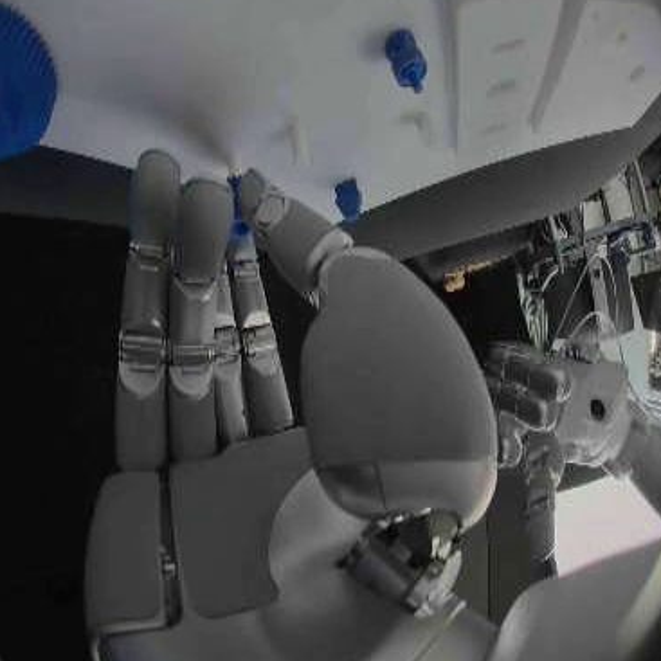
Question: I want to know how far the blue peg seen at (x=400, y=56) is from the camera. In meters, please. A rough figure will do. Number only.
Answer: 0.07

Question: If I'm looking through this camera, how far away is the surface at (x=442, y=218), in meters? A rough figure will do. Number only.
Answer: 0.34

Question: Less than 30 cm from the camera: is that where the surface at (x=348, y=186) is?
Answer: yes

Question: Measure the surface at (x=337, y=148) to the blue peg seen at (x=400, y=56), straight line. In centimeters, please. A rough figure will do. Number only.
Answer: 7

